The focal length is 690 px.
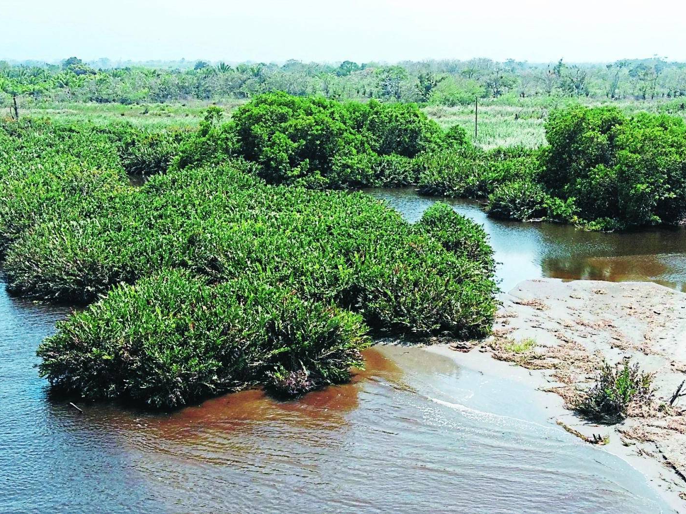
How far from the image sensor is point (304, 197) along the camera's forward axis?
37.6 metres

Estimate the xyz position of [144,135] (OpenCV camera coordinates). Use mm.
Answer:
(-18906, -11583, 67443)

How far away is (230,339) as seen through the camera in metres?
20.2

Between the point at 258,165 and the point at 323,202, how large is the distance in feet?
48.3

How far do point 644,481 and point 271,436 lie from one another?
30.3ft

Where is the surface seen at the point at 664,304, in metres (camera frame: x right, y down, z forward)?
(12.66, 1.87, 26.56)

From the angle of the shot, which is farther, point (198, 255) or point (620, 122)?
point (620, 122)

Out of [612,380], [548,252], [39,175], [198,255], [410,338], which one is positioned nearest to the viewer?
[612,380]

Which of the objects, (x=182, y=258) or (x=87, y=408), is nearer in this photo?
(x=87, y=408)

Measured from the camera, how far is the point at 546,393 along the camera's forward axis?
19779 mm

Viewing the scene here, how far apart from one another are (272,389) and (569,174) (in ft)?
98.6

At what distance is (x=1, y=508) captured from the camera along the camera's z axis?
16.2 metres

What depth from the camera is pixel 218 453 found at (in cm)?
1767

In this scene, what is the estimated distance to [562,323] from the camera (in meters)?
25.0

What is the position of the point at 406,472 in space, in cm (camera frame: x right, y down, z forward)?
(153, 515, 1645)

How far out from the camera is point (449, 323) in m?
23.8

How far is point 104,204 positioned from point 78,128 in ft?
137

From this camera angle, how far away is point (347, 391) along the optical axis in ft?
67.9

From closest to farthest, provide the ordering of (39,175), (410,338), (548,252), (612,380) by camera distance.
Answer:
(612,380), (410,338), (548,252), (39,175)

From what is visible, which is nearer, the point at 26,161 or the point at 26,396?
the point at 26,396

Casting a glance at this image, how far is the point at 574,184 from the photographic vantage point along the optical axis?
43.2 m

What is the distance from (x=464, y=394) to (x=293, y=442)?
209 inches

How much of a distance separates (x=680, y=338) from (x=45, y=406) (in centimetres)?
2023
